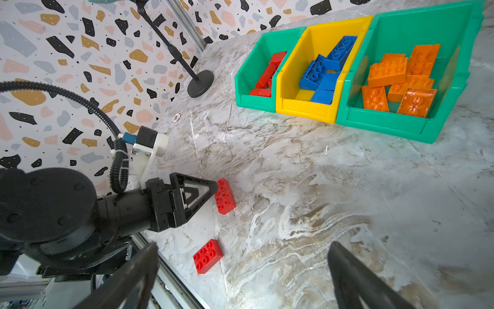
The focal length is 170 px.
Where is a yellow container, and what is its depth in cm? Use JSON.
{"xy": [321, 36], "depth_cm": 36.2}
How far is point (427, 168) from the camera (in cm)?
23.4
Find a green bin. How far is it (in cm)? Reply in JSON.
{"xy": [275, 42], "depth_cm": 43.5}
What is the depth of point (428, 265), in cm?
19.7
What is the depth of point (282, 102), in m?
0.351
